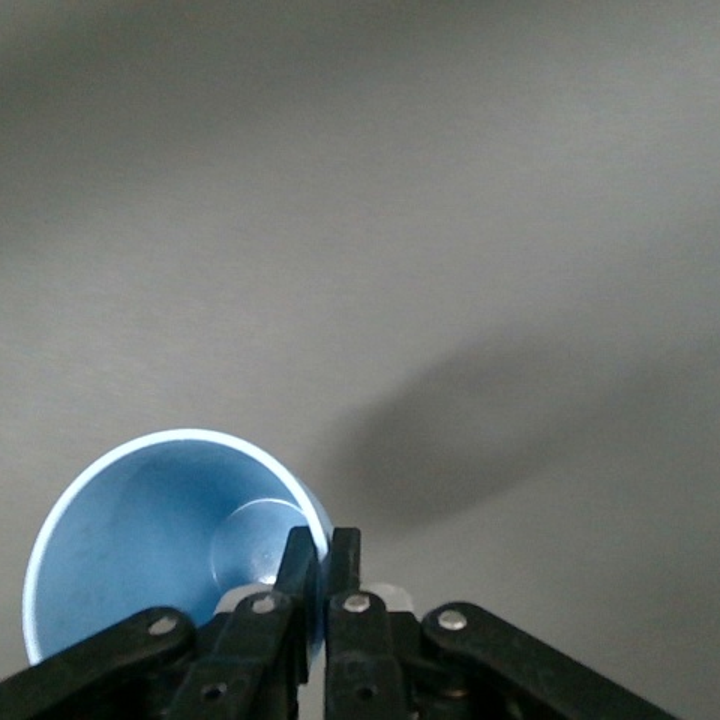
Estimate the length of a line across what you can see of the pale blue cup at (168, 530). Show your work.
True span ≈ 7.2 cm
Edges: (29, 564), (312, 496)
Span in pixels = √((312 − 29)² + (564 − 496)²) = 291 px
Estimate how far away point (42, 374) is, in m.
0.326
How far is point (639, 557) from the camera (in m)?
0.334
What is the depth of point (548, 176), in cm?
32.4
